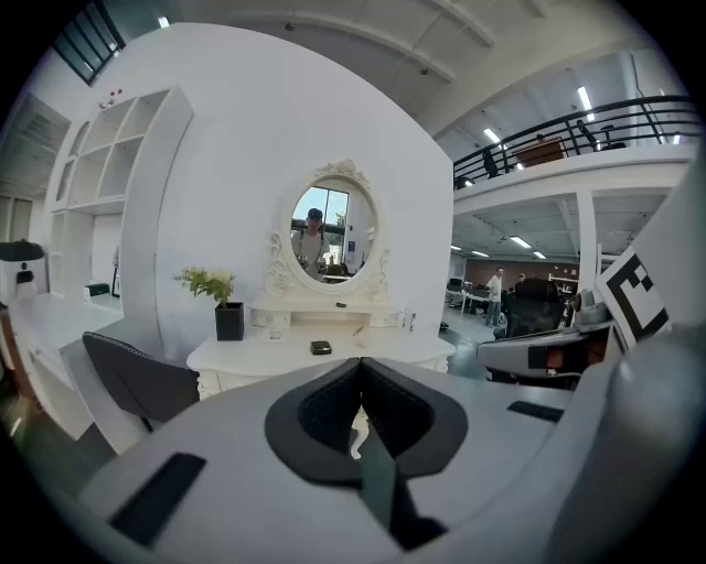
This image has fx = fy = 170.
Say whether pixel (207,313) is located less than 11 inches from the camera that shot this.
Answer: no
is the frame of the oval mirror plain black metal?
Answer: No, the mirror frame is ornate and cream-white.
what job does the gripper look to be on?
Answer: Probably handling small items on a dressing table
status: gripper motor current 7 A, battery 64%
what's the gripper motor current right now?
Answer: 7 A
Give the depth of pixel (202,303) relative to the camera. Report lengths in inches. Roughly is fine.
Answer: 25 inches
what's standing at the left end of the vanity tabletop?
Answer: It's a leafy plant in a dark pot.
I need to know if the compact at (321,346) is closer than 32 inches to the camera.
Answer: yes
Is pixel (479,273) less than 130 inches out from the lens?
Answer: no
